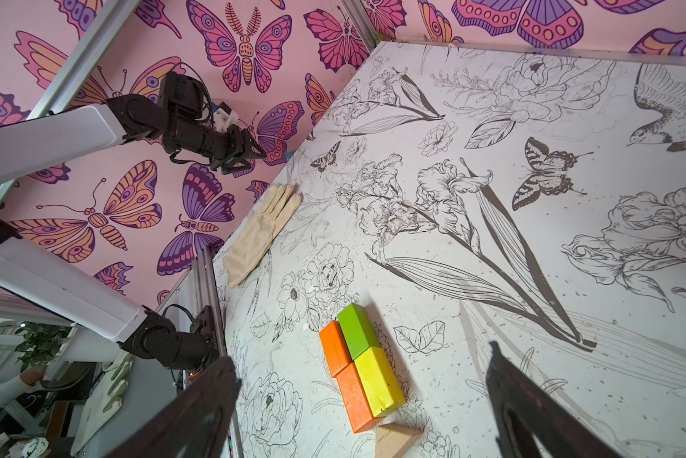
Q: Across and up/down, how far is the yellow brick from where the TCP is pointing? Answer in millimetres. No need to be exact.
A: You'd go 24 mm right and 188 mm down.
Q: The green block, left or right of the fingertips, and how much? Answer in millimetres. No need to be exact.
A: 1 mm left or so.
Q: how far do the fingers have to go forward to get to the green block
Answer in millimetres. No need to be exact.
A: Roughly 170 mm ahead of the tips.
Q: Along the approach vector, what's the offset from the TCP to the yellow brick? Answer in millimetres. No need to be exact.
A: The yellow brick: 115 mm.
